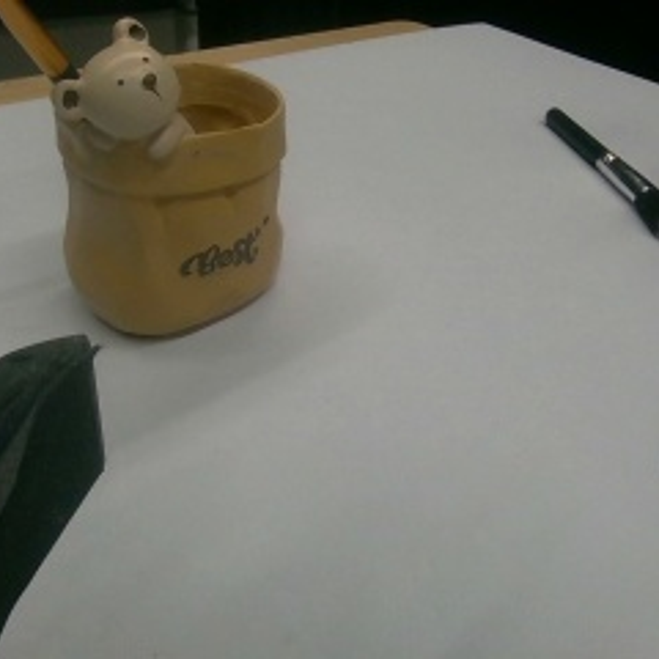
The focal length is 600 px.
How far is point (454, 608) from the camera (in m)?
0.159
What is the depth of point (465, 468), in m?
0.194
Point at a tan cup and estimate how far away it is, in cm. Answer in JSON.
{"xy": [171, 226], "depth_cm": 19.4}
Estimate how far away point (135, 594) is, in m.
0.153
